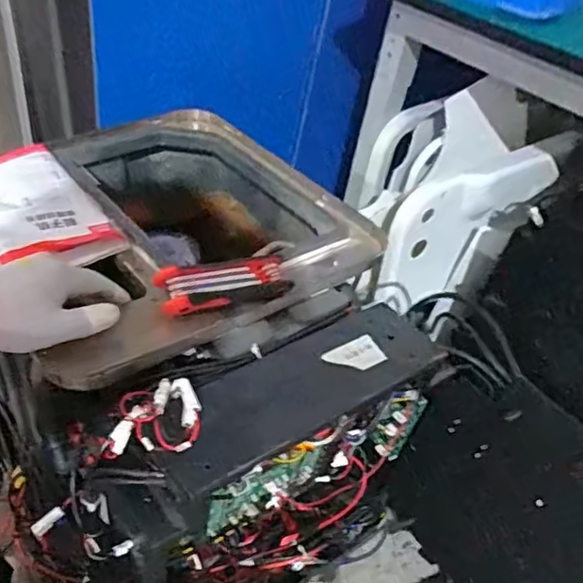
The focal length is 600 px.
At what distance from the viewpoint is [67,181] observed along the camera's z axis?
24.64 inches

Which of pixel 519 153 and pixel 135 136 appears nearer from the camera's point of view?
pixel 135 136

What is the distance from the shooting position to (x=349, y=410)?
0.479m

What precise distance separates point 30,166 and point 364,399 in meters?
0.446

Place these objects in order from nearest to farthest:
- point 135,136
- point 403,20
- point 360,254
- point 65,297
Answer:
point 65,297
point 360,254
point 135,136
point 403,20

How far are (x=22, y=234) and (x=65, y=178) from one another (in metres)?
0.106

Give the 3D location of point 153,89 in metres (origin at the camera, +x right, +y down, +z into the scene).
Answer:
(-0.309, -0.433, 1.336)

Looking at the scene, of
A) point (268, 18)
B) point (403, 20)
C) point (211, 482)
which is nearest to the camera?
point (211, 482)

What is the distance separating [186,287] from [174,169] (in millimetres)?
341

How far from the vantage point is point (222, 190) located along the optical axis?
32.55 inches

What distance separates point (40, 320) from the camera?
448mm

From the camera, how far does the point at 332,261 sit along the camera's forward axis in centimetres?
63.0

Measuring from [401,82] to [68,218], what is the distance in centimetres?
62.1

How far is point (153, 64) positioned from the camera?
1.281m

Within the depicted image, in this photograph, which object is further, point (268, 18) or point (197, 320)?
point (268, 18)

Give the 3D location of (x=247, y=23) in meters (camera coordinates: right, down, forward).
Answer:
(-0.095, -0.495, 1.197)

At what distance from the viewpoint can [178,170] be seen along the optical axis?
820 millimetres

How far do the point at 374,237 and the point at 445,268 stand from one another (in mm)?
357

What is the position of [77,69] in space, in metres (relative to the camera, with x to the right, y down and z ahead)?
(-0.463, -0.469, 1.286)

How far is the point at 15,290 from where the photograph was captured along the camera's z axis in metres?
0.451

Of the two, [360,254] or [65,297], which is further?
[360,254]

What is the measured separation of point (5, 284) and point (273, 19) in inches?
35.27

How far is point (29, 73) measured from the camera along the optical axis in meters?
1.284
